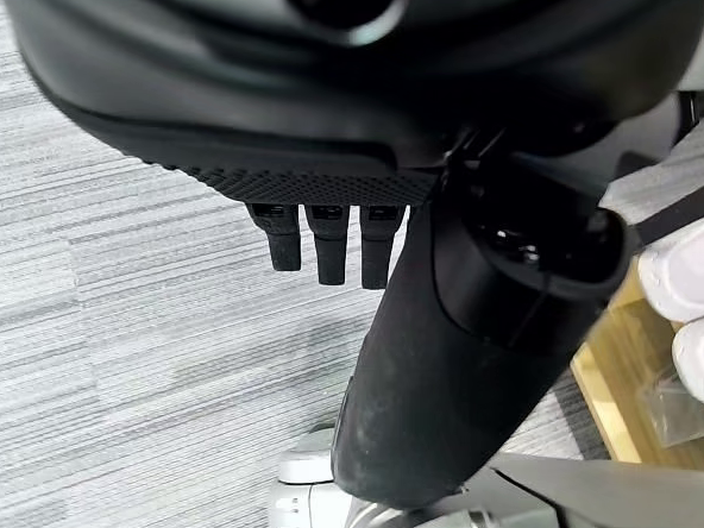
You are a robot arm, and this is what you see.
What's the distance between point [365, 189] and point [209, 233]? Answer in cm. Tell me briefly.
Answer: It comes to 59.7 centimeters.
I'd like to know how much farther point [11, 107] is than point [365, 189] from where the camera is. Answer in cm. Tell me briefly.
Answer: 57.5 centimeters more distance.
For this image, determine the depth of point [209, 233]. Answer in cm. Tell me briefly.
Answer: Roughly 61.7 centimeters from the viewpoint.
